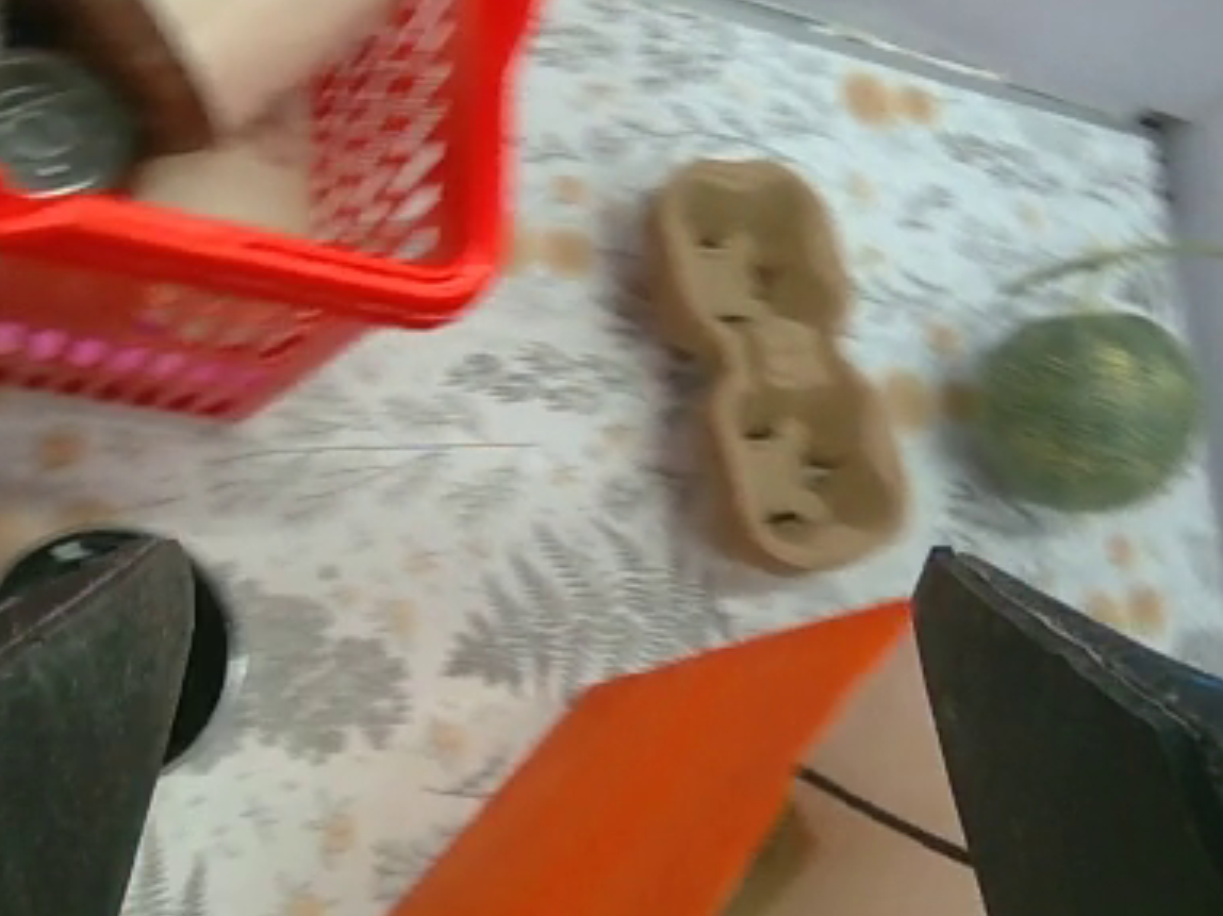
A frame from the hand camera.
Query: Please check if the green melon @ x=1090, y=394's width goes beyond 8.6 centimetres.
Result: Yes.
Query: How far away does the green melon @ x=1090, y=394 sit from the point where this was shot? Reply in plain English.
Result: About 64.9 centimetres.
